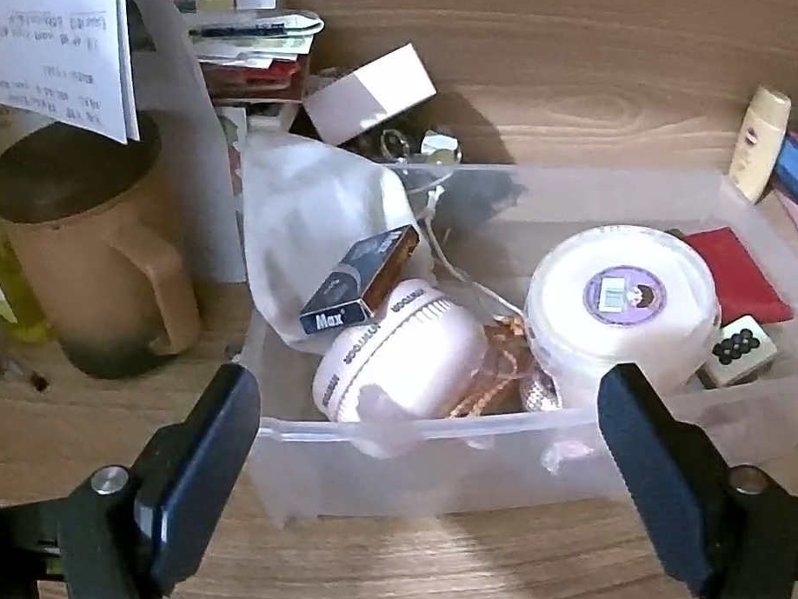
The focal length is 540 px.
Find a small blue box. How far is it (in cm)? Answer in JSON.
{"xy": [355, 283], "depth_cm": 16.7}
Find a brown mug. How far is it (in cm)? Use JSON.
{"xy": [100, 244], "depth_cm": 18.8}
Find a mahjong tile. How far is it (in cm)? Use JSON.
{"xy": [742, 350], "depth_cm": 19.8}
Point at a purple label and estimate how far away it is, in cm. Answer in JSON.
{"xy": [621, 305], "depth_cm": 16.8}
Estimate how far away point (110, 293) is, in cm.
20.2
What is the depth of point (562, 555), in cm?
18.0
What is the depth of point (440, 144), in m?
0.328
